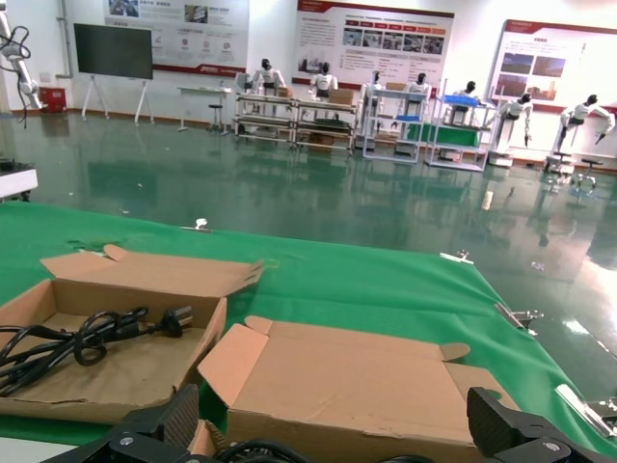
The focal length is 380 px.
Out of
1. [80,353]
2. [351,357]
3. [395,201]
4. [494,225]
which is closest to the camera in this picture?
[80,353]

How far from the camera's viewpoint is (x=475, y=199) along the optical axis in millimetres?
4722

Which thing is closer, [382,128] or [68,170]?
[68,170]

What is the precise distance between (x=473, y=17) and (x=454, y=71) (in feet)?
2.69

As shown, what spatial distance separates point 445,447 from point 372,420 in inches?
2.57

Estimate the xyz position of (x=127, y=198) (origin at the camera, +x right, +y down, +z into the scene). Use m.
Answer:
(-1.659, -0.326, 3.413)

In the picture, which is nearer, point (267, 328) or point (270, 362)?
point (270, 362)

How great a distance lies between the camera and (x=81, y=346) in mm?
410

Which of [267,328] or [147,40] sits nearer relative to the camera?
[267,328]

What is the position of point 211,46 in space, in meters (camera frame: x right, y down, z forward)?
(-1.633, -3.093, 6.197)

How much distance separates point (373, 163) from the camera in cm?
603.6

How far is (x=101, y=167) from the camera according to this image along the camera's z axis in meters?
4.19

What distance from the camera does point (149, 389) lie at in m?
0.41

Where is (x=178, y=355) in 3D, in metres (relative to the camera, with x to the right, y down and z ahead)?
(-0.163, 0.150, 0.466)

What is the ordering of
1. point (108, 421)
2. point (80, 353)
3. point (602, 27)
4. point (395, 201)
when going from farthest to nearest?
1. point (602, 27)
2. point (395, 201)
3. point (80, 353)
4. point (108, 421)

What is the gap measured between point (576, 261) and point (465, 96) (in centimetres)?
359.0

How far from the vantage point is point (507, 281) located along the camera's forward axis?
8.952 ft

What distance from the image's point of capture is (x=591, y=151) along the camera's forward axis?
6158 millimetres

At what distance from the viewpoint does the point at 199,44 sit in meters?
6.19

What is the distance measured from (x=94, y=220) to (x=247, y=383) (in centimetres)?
68.0

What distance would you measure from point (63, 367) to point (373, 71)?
663.0 centimetres

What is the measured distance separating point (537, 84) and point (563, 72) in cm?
40.9

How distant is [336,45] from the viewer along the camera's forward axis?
6192mm
